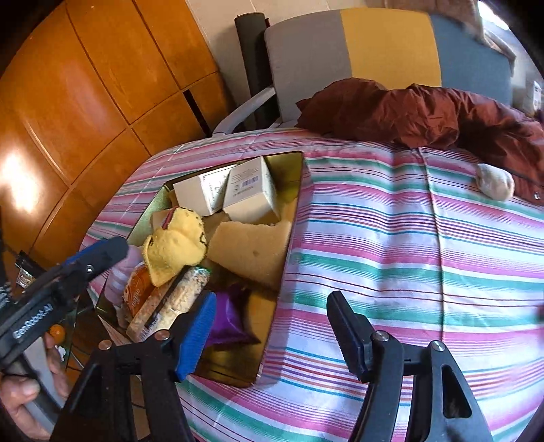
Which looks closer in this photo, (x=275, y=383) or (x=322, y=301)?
(x=275, y=383)

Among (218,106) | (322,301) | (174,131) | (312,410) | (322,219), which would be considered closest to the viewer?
(312,410)

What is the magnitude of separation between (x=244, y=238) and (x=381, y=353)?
0.466ft

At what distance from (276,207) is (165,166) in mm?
478

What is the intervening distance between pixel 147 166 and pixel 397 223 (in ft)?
2.519

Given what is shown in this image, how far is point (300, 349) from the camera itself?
0.164m

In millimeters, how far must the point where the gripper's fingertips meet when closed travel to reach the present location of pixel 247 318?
87

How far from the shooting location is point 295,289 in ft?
0.653

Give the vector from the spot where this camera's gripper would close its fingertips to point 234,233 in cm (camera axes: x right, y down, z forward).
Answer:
(-3.4, -4.1, 5.7)

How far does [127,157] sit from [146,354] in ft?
3.211

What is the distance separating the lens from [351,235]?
21.7 cm

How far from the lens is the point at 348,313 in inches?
3.52

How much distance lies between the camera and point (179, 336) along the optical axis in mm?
73

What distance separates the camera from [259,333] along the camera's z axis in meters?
0.188

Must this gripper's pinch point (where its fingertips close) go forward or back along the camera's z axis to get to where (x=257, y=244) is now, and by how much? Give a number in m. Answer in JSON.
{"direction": "forward", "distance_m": 0.047}

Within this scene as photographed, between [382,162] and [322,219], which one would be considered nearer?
[322,219]

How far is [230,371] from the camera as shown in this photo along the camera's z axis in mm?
171

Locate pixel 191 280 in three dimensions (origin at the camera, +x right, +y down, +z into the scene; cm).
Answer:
(-7.4, 3.9, 18.3)

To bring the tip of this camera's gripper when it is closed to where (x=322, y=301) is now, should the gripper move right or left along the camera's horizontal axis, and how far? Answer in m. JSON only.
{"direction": "right", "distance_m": 0.046}

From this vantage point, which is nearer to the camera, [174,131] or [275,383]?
[275,383]

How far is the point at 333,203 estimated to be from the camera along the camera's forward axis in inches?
9.85

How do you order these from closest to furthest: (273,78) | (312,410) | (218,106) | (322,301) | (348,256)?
1. (312,410)
2. (322,301)
3. (348,256)
4. (273,78)
5. (218,106)

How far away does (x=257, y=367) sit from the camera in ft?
0.550

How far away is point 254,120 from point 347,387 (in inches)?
48.57

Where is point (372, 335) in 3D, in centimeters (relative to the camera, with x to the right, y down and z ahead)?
(4.1, 4.0, 7.2)

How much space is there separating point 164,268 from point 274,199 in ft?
0.493

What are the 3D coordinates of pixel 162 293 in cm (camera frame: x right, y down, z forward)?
(-10.3, 5.1, 17.4)
